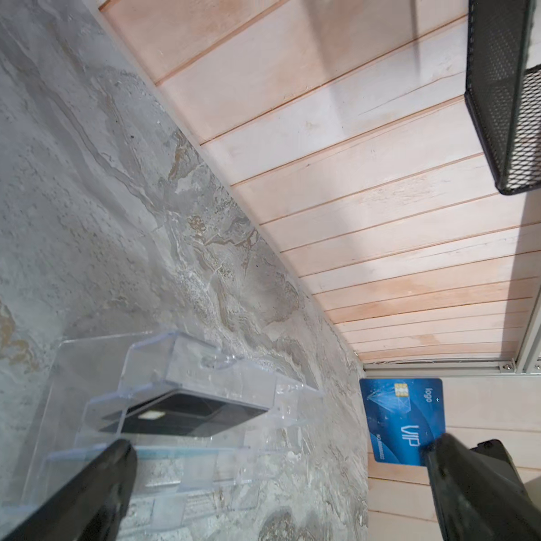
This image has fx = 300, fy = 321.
how far left or right do the fingers have to go to be in line with the dark blue credit card
[A] 89 millimetres left
[B] 89 millimetres right
-> [B]
Distance from the jaw tips to the dark blue credit card along the approach axis?
[A] 205 millimetres
[B] 94 millimetres
-> [B]
